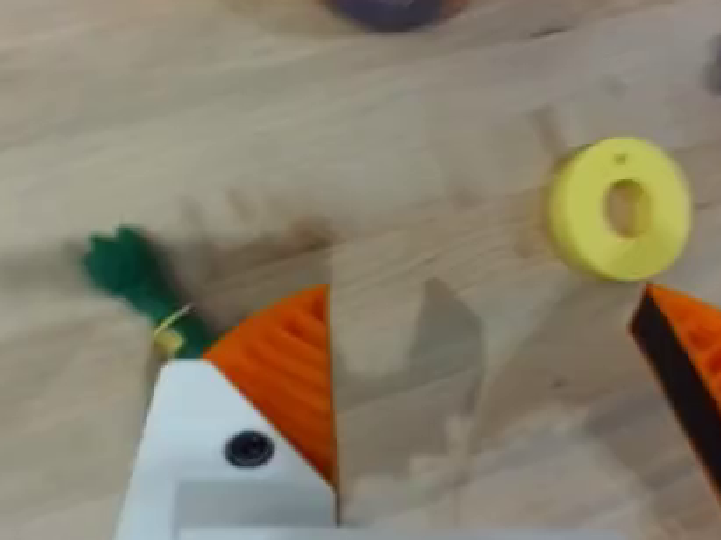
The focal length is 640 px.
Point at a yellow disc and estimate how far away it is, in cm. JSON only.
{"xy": [627, 258], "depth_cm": 40.4}
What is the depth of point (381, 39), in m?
0.40
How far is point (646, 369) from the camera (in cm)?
41.5
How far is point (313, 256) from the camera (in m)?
0.37
